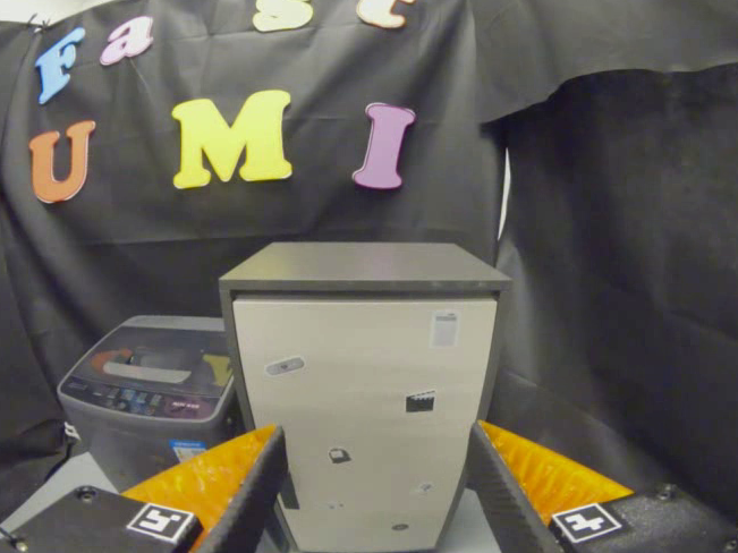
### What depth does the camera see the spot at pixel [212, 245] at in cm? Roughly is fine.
82cm

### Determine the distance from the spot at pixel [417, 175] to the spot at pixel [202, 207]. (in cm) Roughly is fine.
52cm

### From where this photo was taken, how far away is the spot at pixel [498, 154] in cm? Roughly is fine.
82cm

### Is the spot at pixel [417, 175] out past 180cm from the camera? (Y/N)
N

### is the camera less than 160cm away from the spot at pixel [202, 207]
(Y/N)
Y

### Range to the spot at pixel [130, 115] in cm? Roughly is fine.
70cm

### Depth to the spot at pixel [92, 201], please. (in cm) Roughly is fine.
75cm

